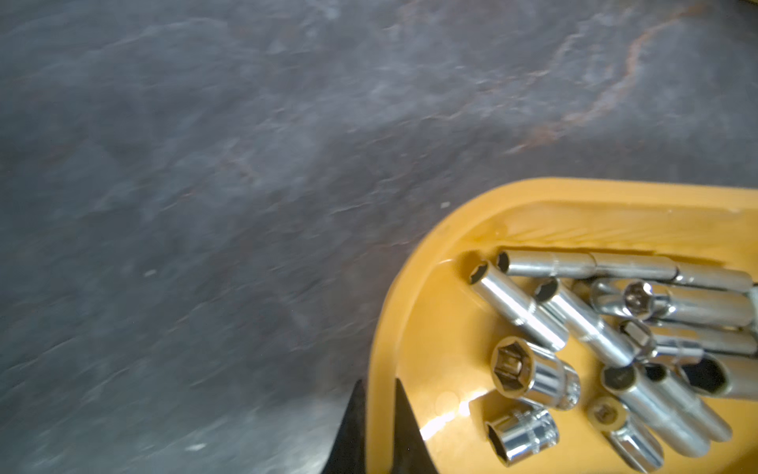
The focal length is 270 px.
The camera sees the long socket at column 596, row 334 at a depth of 0.118 meters.
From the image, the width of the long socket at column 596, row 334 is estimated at 0.014 meters.
